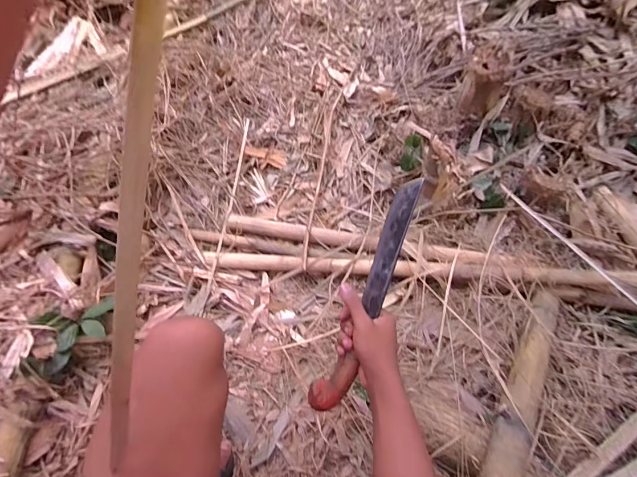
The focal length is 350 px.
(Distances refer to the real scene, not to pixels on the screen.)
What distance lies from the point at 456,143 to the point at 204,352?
1.091 meters

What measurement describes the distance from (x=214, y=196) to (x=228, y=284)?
356 mm

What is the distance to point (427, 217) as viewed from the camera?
106.2 cm

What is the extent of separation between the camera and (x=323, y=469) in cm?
71.5

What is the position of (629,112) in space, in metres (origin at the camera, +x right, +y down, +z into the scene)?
(1.017, -0.413, 1.138)

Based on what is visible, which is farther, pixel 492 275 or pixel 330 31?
pixel 330 31

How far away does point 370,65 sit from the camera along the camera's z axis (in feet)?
5.604

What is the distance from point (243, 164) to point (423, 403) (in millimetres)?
973

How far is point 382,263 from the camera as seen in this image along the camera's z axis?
0.478 metres

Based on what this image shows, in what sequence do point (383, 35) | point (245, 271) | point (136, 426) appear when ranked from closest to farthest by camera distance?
point (136, 426)
point (245, 271)
point (383, 35)

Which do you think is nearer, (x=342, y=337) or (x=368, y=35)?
(x=342, y=337)

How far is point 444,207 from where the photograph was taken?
1.058 m

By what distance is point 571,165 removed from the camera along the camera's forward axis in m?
1.094

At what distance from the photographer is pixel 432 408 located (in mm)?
698

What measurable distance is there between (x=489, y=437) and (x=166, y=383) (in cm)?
57.6

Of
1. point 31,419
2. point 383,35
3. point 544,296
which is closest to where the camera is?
point 31,419

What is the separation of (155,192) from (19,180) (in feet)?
1.132

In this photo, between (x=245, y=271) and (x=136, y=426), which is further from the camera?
(x=245, y=271)

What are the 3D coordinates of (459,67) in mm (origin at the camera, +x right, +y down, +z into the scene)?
(593, -720, 1462)

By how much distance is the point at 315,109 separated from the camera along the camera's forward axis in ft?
4.912

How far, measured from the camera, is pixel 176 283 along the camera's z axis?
978 mm

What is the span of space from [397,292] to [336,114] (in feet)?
2.985

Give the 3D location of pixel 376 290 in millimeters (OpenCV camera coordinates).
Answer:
(80, 71, 474)
